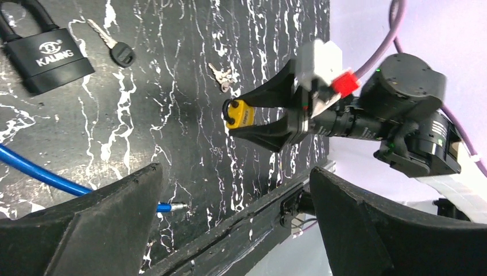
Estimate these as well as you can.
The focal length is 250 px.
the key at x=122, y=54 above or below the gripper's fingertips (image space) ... Above
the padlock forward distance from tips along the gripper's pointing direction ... 122 mm
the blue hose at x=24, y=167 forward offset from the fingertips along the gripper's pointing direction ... 50 mm
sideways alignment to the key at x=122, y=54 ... Left 141 mm
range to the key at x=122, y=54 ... 303 mm
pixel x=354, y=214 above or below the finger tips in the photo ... Below
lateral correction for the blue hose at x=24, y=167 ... Left
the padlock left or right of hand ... Left
